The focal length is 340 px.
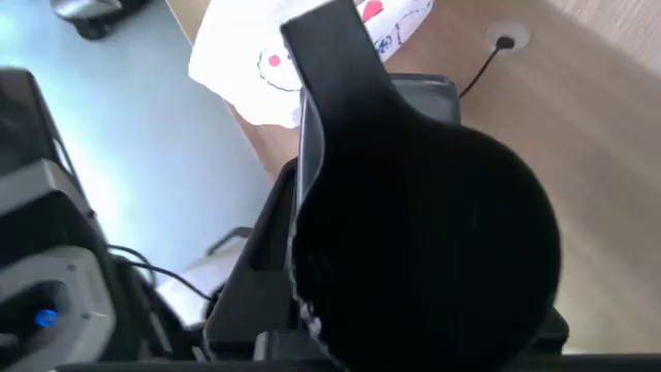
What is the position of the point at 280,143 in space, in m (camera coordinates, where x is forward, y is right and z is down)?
(0.465, -0.066, -0.056)

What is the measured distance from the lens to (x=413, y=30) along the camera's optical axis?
1.661 feet

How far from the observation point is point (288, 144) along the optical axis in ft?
1.528

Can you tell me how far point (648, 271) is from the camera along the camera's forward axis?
12.88 inches

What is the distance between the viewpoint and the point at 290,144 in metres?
0.467

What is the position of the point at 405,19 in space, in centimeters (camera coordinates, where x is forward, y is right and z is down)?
(46.4, 10.6, -22.7)

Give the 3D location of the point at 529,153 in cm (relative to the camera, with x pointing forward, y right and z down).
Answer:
(39.7, 23.7, -3.6)

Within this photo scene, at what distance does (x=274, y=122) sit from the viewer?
46.6cm

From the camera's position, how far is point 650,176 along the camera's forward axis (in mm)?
362

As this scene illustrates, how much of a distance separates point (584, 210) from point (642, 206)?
0.056 metres

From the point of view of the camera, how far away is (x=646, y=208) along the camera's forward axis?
35.0cm

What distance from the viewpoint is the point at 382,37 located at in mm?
460

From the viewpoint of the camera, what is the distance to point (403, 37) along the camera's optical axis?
0.496 m
